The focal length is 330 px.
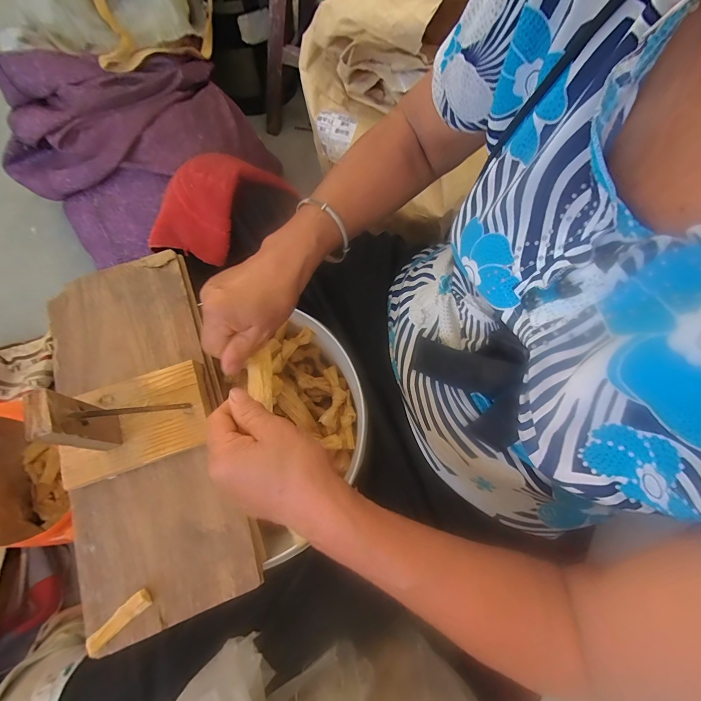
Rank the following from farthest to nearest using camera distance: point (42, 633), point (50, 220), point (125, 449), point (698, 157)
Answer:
point (50, 220) > point (42, 633) > point (125, 449) > point (698, 157)

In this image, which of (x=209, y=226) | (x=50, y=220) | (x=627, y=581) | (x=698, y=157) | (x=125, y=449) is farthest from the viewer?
(x=50, y=220)

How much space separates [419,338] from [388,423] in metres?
0.145

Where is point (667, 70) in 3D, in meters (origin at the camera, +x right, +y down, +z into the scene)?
(0.131, -0.116, 0.138)

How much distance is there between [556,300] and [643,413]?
2.85 inches

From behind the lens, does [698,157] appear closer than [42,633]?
Yes

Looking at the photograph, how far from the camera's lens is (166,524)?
32.2 cm

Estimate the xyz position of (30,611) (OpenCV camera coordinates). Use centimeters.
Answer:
(-50.2, 40.8, 52.0)

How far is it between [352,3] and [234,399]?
0.559m

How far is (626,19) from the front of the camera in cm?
15.2

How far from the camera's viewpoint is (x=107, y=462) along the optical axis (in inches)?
12.55

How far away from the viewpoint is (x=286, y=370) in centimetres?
47.1

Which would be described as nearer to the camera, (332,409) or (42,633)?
(332,409)

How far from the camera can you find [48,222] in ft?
2.535

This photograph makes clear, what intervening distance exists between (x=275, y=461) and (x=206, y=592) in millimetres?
189

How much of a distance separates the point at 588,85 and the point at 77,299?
0.494 metres

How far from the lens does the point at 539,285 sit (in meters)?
0.204

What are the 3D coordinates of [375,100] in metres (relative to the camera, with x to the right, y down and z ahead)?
(0.044, -0.442, 0.586)

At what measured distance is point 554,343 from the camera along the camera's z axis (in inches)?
7.54

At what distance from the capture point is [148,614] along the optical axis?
29.9cm

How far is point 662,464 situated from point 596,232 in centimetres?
12.4

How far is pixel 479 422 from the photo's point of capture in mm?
261

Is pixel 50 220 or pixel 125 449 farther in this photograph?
pixel 50 220
